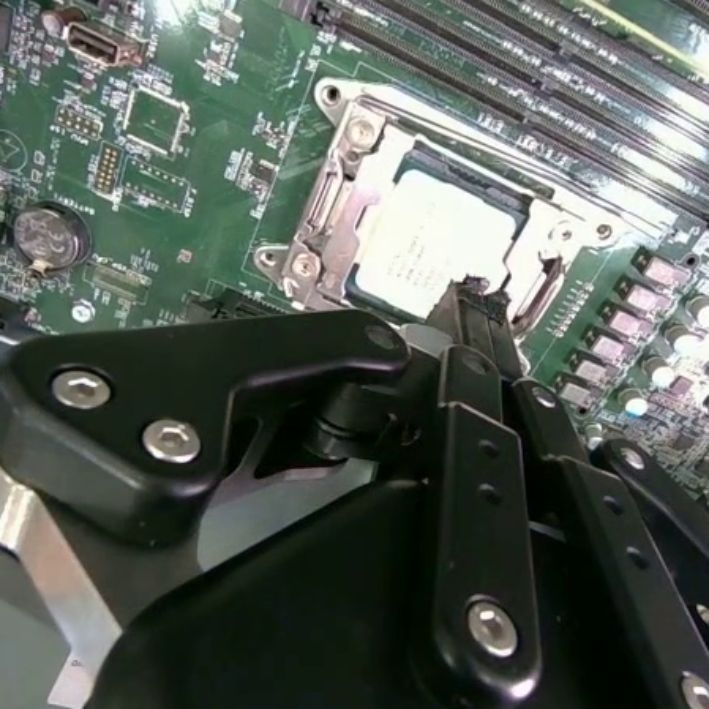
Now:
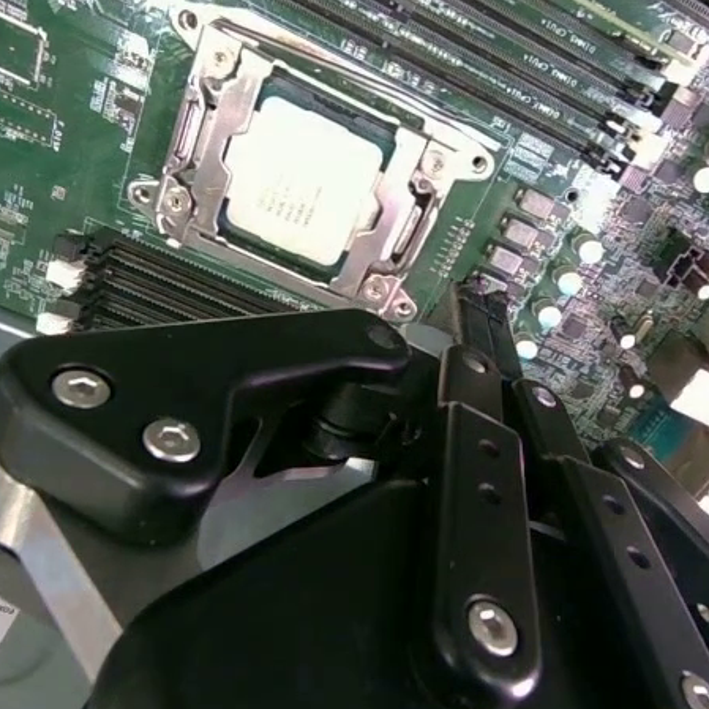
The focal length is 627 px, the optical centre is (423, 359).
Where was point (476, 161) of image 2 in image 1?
[601, 229]
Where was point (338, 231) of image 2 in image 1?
hidden
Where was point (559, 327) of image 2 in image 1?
[668, 384]
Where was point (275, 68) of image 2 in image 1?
[416, 142]
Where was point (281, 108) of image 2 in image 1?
[419, 179]
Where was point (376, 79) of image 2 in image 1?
[510, 153]
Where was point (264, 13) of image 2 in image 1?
[406, 89]
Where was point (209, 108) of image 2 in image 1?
[346, 179]
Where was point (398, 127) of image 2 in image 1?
[532, 198]
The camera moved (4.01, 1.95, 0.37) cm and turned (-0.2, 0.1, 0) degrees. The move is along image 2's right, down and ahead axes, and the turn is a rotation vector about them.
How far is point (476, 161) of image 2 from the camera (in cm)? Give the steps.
In image 1: (601, 229)
Lens distortion: small
With the camera's turn undone = (601, 229) rotated by (0.2, -0.1, 0) degrees = (600, 227)
Shift in x = 600 - 476 = 124 px
Pixels from centre = 600 - 423 = 177 px
Depth = (focal length · move right - pixels from centre · move ahead) / shift = (627 · 4.01 - 177 · 0.37) / 124 = (2514.27 - 65.49) / 124 = 2448.78 / 124 = 19.7 cm
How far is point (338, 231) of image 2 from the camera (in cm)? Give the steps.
In image 1: hidden, so can't triangulate
Depth by eye ≈ 20.0 cm
